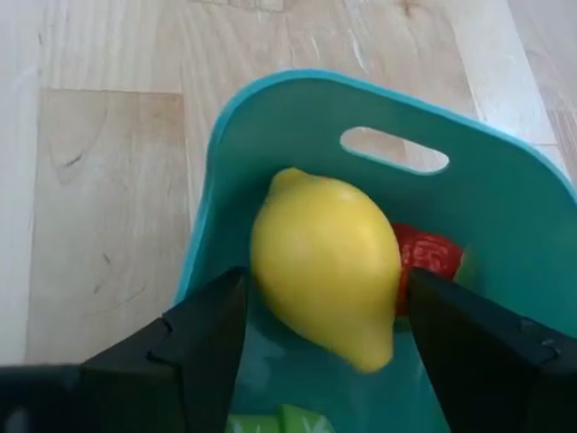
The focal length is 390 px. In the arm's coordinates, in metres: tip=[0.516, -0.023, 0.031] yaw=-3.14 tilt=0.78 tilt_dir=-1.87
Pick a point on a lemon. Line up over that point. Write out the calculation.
Lemon: pixel (326, 283)
Spot straight below the gripper: (331, 288)
Offset right in the picture ≈ -0.005 m
Offset up in the picture ≈ -0.001 m
Picture right, in the arm's axes = (cos(yaw), sin(yaw)) = (cos(-3.14), sin(-3.14)) = (-1.000, -0.002)
Picture up, in the arm's axes = (-sin(yaw), cos(yaw)) = (0.002, -1.000)
Move = offset right × picture right + offset up × picture up = -0.005 × (-1.000, -0.002) + (-0.001) × (0.002, -1.000) = (0.005, 0.001) m
Target = tip + move = (0.516, -0.023) + (0.005, 0.001) = (0.521, -0.022) m
Distance to move = √(0.005² + 0.001²) = 0.005 m
Lined up before the move (within 0.02 m)? 0.005 < 0.02, so yes
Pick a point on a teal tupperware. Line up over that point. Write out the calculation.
Teal tupperware: pixel (509, 205)
Spot straight below the gripper: (331, 288)
Offset right in the picture ≈ 0.050 m
Offset up in the picture ≈ 0.024 m
Picture right, in the arm's axes = (cos(yaw), sin(yaw)) = (cos(-3.14), sin(-3.14)) = (-1.000, -0.002)
Picture up, in the arm's axes = (-sin(yaw), cos(yaw)) = (0.002, -1.000)
Move = offset right × picture right + offset up × picture up = 0.050 × (-1.000, -0.002) + 0.024 × (0.002, -1.000) = (-0.050, -0.024) m
Target = tip + move = (0.516, -0.023) + (-0.050, -0.024) = (0.466, -0.047) m
Distance to move = √((-0.050)² + (-0.024)²) = 0.055 m
Lined up before the move (within 0.02 m)? 0.055 ≥ 0.02, so no
